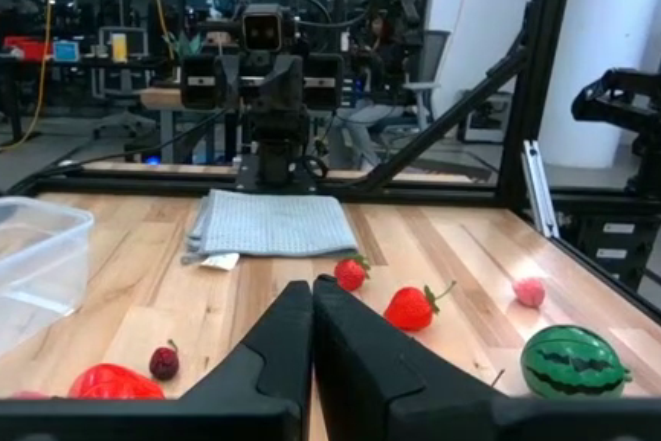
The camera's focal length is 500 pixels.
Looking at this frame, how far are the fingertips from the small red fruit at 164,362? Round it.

approximately 11 in

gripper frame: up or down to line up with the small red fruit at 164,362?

down

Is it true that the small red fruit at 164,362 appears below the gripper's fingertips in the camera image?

yes

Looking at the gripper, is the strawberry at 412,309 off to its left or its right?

right

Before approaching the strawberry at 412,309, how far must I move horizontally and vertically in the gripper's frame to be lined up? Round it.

right: 5 in / down: 7 in

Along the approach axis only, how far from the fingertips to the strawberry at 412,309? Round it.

approximately 11 in

